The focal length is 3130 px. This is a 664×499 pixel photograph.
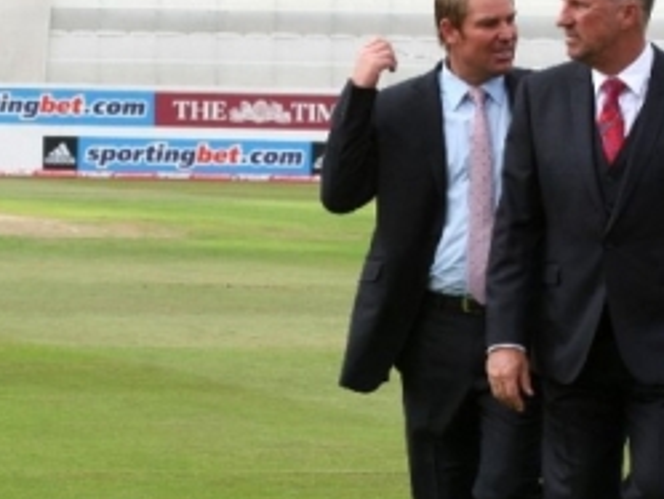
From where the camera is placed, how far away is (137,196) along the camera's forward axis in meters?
55.3

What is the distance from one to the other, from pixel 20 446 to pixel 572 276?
26.1ft

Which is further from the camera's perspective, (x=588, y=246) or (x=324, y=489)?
(x=324, y=489)

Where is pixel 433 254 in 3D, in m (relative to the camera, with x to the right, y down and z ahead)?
(0.27, 0.01, 8.46)

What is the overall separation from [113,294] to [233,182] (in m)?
36.3

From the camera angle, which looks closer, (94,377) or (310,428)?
(310,428)

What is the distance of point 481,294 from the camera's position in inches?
329

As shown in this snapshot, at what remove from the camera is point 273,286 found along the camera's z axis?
30757 mm

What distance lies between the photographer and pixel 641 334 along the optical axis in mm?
7943

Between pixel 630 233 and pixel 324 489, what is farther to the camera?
pixel 324 489

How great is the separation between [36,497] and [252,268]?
2049cm

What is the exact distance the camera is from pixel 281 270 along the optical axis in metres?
33.5

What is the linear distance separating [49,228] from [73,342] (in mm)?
17552

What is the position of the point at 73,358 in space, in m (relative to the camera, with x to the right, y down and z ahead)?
(-1.81, 0.76, 21.85)

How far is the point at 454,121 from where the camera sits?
334 inches

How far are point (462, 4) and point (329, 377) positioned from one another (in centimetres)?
1226

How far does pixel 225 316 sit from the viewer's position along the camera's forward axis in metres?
26.6

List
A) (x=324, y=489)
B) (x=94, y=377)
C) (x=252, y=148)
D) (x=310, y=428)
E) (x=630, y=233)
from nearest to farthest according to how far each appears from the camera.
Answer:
1. (x=630, y=233)
2. (x=324, y=489)
3. (x=310, y=428)
4. (x=94, y=377)
5. (x=252, y=148)

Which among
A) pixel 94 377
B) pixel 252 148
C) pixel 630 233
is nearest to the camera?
pixel 630 233

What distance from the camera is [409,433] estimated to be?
8.57 m

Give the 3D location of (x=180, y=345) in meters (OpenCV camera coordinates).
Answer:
(-1.13, 0.71, 23.25)

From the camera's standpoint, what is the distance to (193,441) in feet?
52.8

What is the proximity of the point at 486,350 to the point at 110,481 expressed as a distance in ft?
20.0
